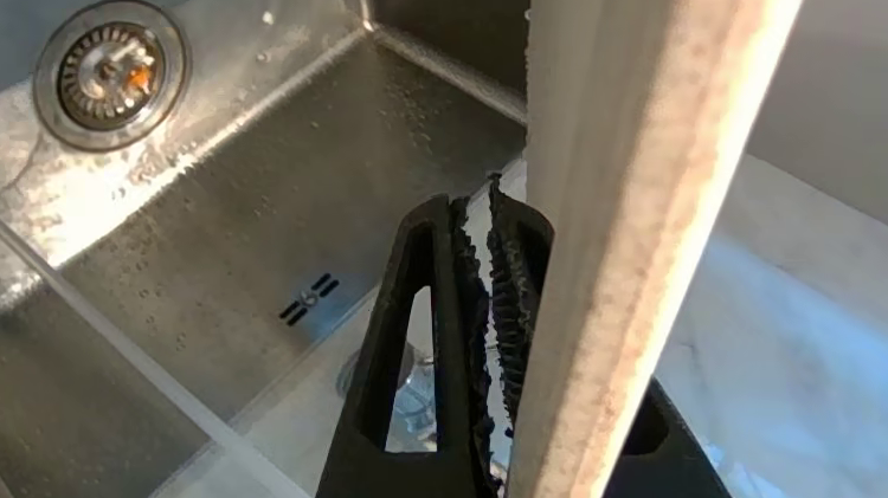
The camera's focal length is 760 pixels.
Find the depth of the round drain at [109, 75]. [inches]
21.3in

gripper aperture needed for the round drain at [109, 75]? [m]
0.115m

